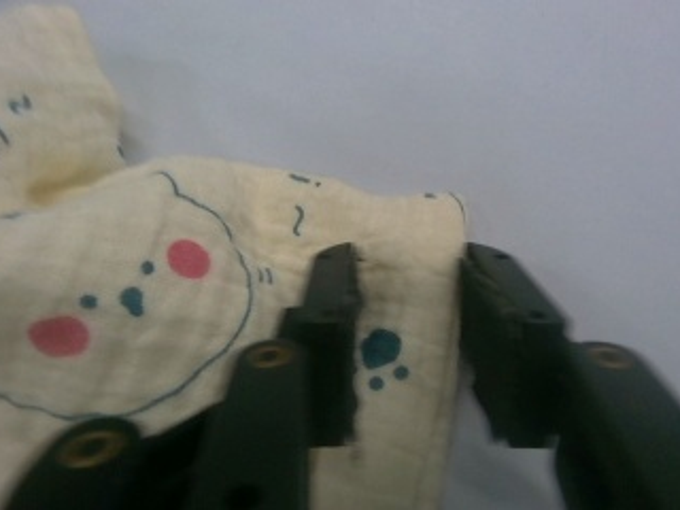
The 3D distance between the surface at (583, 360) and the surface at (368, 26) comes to 13.7cm.
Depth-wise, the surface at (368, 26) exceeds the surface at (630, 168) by 3.5cm.
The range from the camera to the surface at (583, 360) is 6.7cm.
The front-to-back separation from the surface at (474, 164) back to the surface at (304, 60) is 2.5cm.
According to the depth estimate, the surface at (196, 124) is 14.8cm from the camera.
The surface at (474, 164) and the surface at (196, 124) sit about 8.7cm from each other.
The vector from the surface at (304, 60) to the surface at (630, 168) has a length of 10.7cm.
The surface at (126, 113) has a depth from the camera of 14.7cm.
